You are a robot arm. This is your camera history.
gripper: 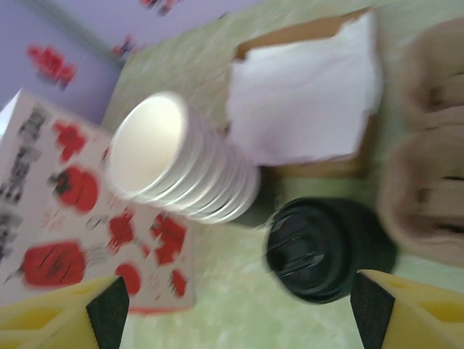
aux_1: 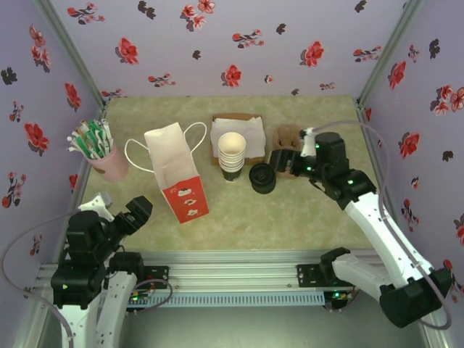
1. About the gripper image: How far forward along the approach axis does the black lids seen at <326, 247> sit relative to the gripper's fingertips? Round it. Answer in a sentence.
Looking down the gripper's axis, the fingertips are behind the black lids seen at <326, 247> by 11 centimeters.
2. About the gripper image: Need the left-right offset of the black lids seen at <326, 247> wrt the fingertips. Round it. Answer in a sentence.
Lining my fingers up with the black lids seen at <326, 247> takes a sideways move of 7 centimeters right.
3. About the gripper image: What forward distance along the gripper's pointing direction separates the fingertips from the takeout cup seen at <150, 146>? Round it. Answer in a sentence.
Along the gripper's pointing direction, the takeout cup seen at <150, 146> lies ahead of the fingertips by 17 centimeters.
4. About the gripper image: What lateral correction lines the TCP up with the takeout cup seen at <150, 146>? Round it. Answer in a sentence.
The arm's lateral step to align the jaws with the takeout cup seen at <150, 146> is 8 centimeters left.
